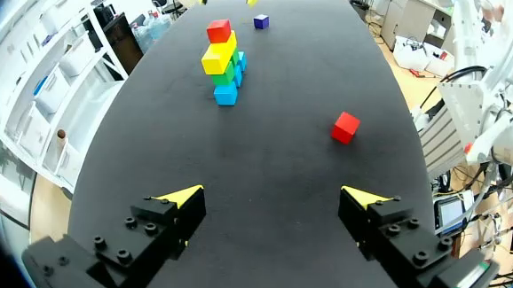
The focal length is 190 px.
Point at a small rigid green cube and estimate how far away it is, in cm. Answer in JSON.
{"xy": [224, 79], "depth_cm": 29.0}
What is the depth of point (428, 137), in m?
0.498
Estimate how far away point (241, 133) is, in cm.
28.5
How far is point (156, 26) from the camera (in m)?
1.603
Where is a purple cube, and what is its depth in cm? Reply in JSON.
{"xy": [261, 19], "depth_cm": 45.1}
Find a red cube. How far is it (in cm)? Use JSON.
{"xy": [344, 129], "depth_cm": 24.7}
